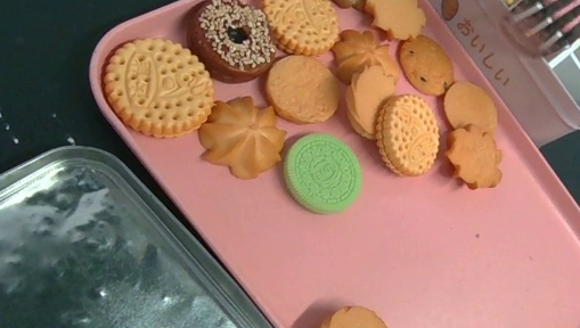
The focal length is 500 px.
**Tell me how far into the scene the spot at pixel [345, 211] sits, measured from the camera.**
10.4 inches.

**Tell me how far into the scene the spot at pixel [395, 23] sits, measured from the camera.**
12.2 inches.

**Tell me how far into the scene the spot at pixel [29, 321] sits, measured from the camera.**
7.6 inches.

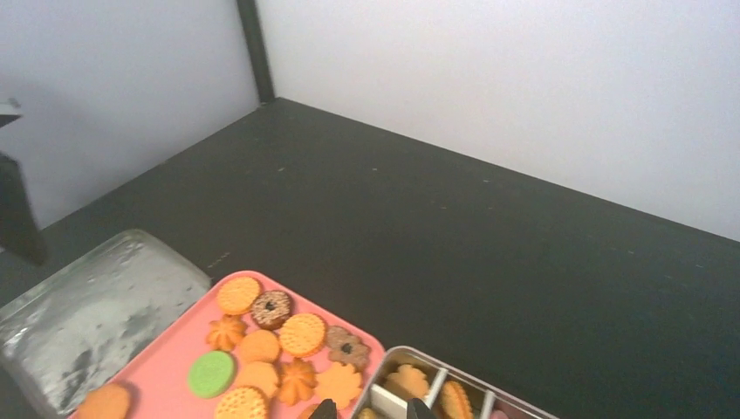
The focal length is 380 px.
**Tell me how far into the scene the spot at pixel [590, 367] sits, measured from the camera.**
14.0 inches.

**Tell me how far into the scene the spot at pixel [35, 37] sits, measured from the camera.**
20.0 inches.

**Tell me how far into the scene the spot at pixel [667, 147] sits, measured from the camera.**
18.0 inches.

